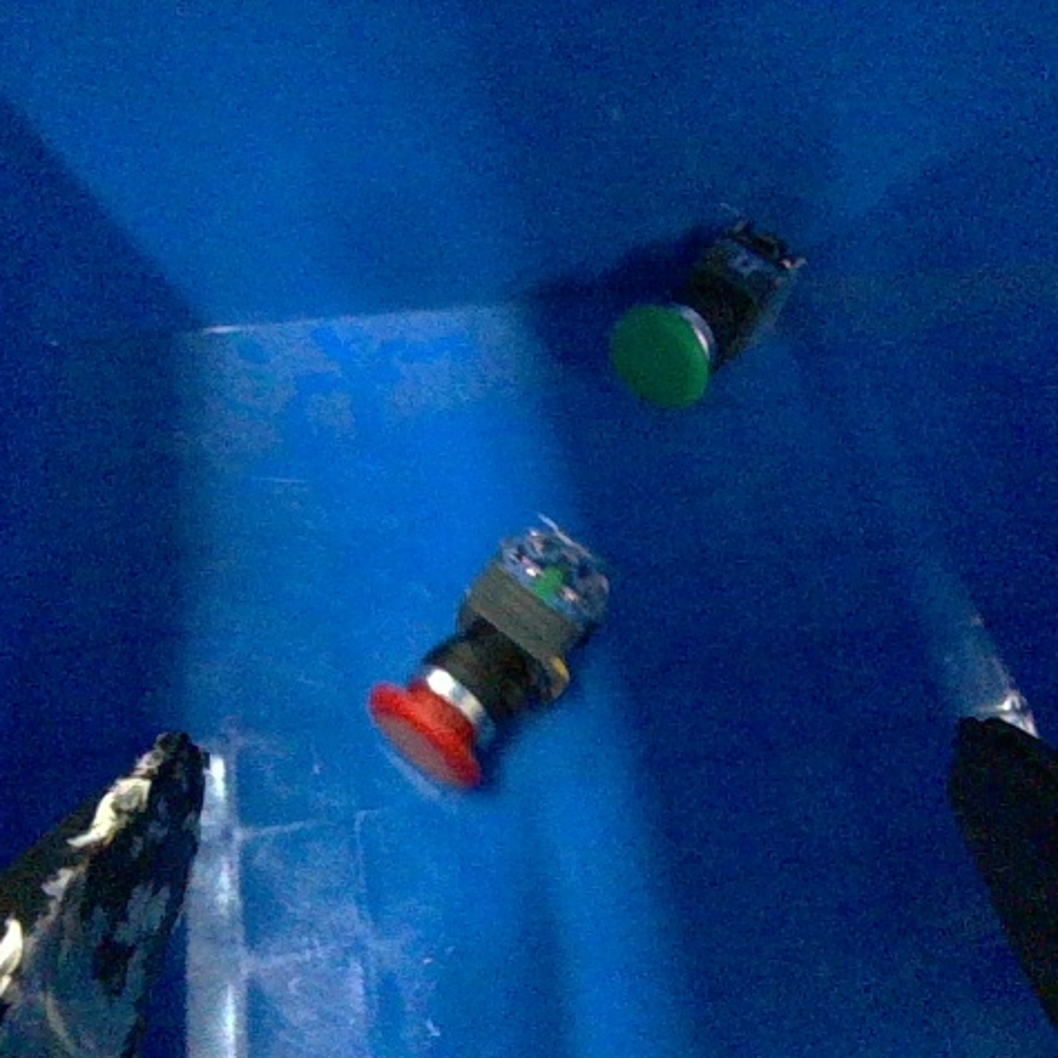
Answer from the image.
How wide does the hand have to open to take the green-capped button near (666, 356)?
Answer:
Approximately 3.3 cm
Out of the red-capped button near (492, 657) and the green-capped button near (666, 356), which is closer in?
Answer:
The red-capped button
